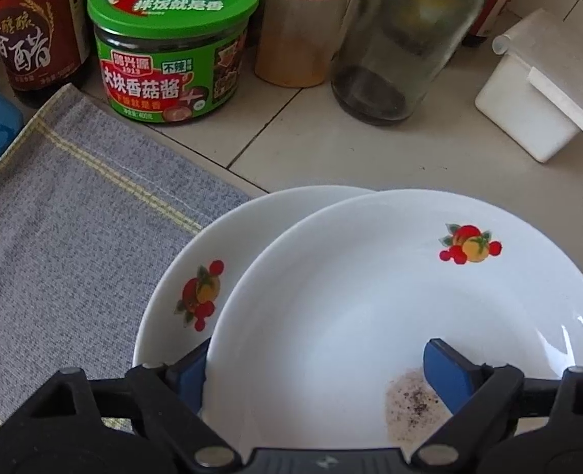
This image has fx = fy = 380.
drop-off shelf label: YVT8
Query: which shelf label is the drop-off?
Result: The drop-off shelf label is YVT8.
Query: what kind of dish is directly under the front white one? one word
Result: Plate
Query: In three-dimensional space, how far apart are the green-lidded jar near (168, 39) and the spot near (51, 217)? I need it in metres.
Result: 0.109 meters
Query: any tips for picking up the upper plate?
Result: Grip it gently by the rim and lift it slowly so it doesn't slip or knock the plate beneath it.
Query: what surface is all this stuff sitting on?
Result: It's a light beige tiled surface, with a grey-blue cloth covering part of the left side.
